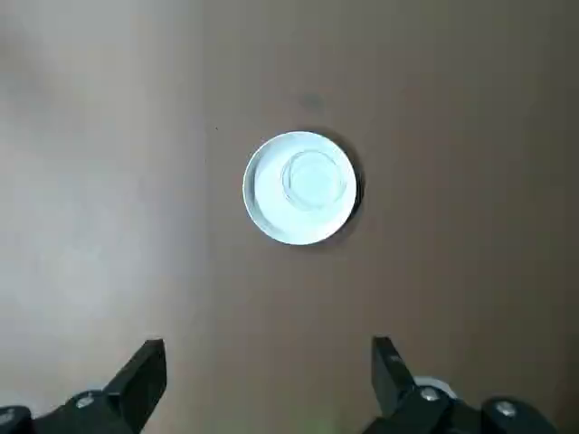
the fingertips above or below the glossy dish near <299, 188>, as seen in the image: Below.
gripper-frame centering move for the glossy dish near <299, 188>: Right by 2.2 centimetres, up by 5.4 centimetres.
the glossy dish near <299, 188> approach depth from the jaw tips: 43.7 centimetres.
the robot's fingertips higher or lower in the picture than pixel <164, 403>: Higher.
